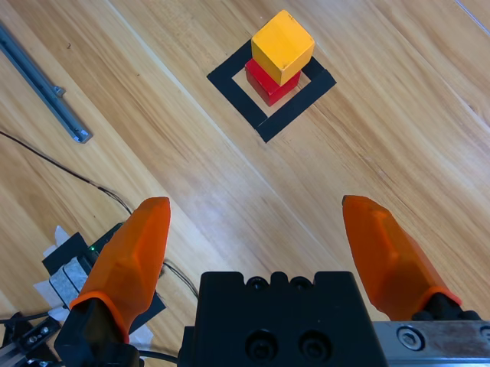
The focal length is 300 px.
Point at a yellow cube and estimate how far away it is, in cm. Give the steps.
Location: (283, 46)
Endpoints: (263, 27), (302, 68)
Apparent size = √((302 − 263)² + (68 − 27)²) = 57 px
Real size ≈ 5.0 cm
Distance from the camera = focal length × real size ÷ apparent size = 300 × 5.0 ÷ 57 = 26.3 cm
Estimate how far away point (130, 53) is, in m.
0.344
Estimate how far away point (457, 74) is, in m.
0.320
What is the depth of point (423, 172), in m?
0.320
